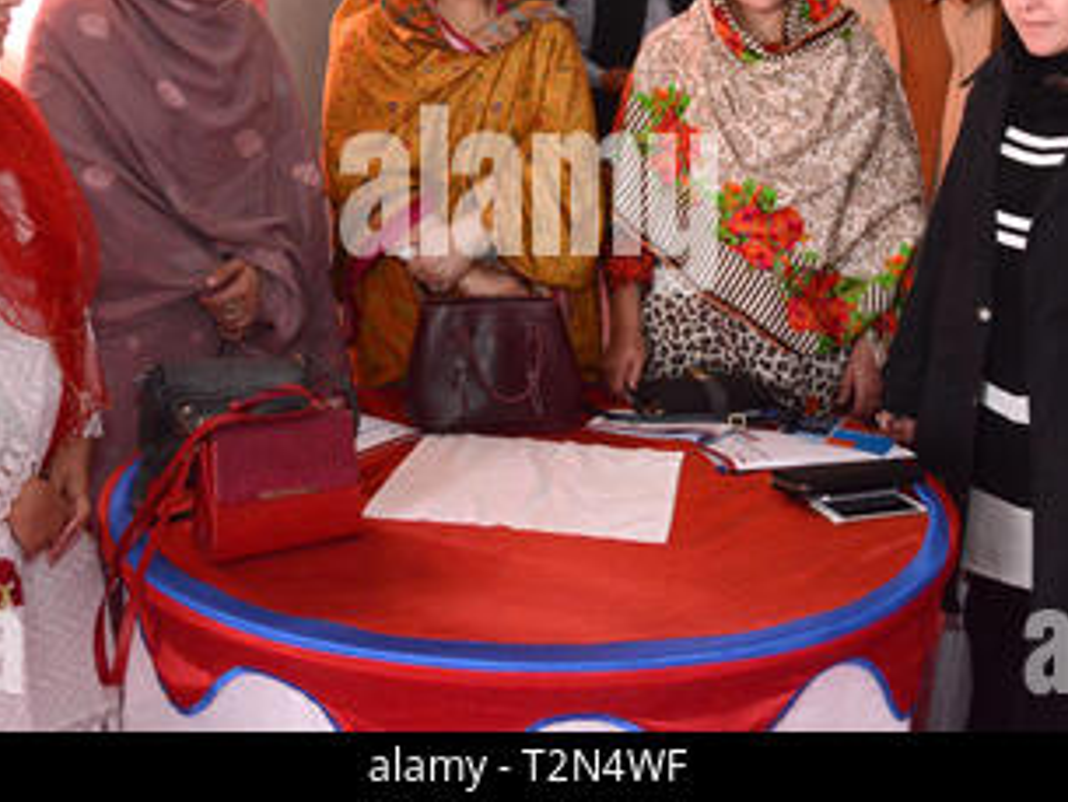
Prompt: At what distance from the camera does the red handbag located at (x=243, y=495) appear (feet)? Return JSON.
Response: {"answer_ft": 7.9}

Prompt: camera to the black handbag located at (x=495, y=365) longer than camera to the point at (x=400, y=628)? Return JSON.
Response: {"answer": true}

Prompt: How far off is the mobile phone on table located at (x=866, y=506) from whoever took this picture (feet)? Return JSON.
Response: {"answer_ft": 8.6}

Prompt: Say the depth of the point at (x=971, y=271). Measure in feet. Return JSON.
Response: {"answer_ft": 9.5}

